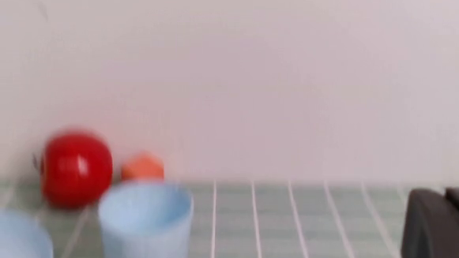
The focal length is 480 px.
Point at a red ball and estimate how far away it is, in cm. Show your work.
Position in the image: (75, 169)
Edges: (77, 131), (77, 209)
Size in the image = 209 - 131 = 78 px
True size ≈ 8.8 cm
Depth = focal length · true size / size in the image = 480 · 8.8 / 78 = 54.2 cm
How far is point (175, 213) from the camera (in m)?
0.436
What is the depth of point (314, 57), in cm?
58.7
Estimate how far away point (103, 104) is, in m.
0.587
